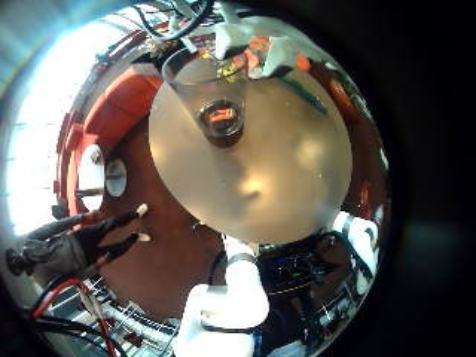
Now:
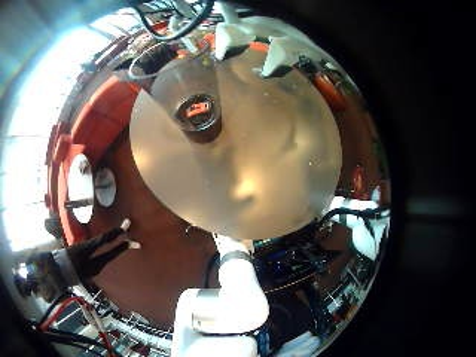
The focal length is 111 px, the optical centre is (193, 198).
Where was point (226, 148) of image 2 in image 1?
[243, 152]
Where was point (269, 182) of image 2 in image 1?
[282, 189]
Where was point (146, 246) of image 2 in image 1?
[154, 239]
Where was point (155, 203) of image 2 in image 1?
[165, 197]
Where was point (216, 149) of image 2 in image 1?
[233, 152]
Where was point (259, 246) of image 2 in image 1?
[264, 250]
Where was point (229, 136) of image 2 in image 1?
[247, 140]
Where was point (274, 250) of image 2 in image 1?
[277, 256]
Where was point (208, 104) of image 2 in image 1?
[232, 111]
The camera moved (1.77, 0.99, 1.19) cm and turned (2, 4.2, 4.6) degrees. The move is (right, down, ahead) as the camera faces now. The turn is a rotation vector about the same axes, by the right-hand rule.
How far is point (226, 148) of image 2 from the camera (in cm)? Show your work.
Match in image 1: (243, 152)
Lens distortion: too large to triangulate
Depth ≈ 29.9 cm
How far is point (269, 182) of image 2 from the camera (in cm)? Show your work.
Match in image 1: (282, 189)
Lens distortion: too large to triangulate
Depth ≈ 28.0 cm
